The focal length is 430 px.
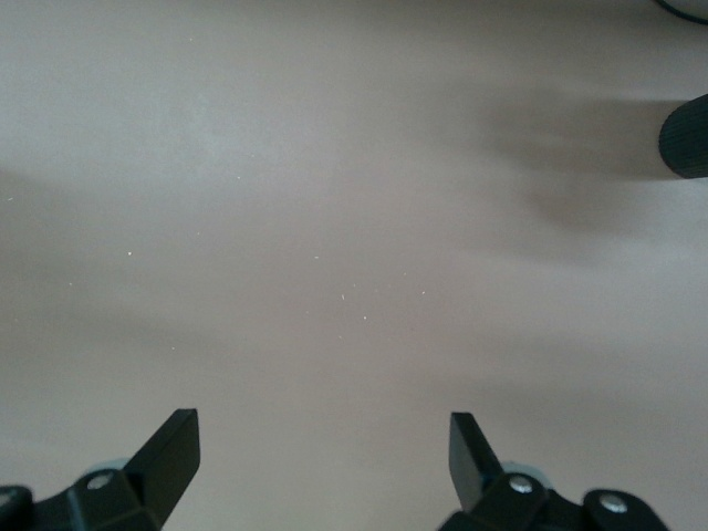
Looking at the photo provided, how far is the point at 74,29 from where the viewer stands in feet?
1.877

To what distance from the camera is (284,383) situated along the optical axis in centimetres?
60.7

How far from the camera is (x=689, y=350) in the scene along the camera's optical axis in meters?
0.559

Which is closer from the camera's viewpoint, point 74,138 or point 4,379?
point 74,138

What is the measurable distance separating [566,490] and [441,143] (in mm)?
509

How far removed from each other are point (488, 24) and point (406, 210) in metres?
0.252

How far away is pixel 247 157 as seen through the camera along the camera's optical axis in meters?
0.574

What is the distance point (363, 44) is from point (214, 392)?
518 mm

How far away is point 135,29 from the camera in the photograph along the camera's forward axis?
0.566m

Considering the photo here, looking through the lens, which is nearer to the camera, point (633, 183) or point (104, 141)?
point (633, 183)

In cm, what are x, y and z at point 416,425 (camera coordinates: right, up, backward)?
(8.4, -22.2, -60.0)

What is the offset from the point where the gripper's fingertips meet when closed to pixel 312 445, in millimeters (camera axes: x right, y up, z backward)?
(-53, -197, -451)

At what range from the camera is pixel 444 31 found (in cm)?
53.7

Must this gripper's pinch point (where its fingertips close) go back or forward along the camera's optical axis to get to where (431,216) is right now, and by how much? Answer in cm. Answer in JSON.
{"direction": "forward", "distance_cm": 40.1}

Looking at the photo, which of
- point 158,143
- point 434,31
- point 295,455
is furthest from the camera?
point 295,455

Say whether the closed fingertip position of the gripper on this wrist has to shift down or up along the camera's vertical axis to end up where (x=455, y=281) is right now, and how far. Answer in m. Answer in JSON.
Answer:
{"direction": "up", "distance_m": 0.041}

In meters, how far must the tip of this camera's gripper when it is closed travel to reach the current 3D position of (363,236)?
0.423

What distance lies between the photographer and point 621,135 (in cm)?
53.5

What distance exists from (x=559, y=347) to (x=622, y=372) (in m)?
0.090

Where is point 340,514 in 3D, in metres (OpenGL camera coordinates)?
(-0.024, -0.364, -0.625)

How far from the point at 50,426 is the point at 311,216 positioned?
514mm

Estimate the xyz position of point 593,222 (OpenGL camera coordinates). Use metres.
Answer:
(0.306, 0.057, -0.550)

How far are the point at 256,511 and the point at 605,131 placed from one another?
0.717 metres

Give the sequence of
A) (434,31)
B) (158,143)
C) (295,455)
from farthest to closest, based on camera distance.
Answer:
(295,455) > (158,143) > (434,31)

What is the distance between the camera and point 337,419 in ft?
1.994

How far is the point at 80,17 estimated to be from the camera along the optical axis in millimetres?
570

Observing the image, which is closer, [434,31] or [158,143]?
[434,31]
